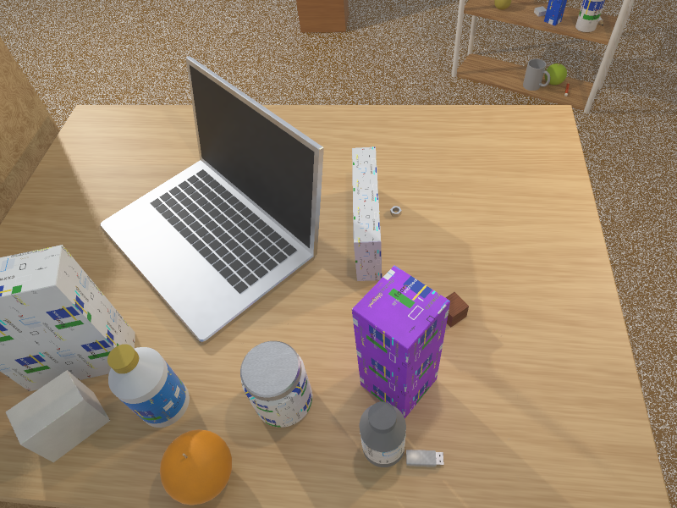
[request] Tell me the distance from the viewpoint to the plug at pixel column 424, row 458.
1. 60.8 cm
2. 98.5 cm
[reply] 1
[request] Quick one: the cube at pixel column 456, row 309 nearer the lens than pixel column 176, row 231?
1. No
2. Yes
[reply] 2
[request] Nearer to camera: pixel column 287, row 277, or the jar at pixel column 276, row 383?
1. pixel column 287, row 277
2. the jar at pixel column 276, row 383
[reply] 2
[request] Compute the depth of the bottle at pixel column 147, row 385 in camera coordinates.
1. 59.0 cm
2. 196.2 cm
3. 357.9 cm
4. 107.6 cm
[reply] 1
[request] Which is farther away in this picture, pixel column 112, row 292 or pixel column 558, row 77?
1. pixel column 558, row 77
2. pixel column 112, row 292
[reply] 1
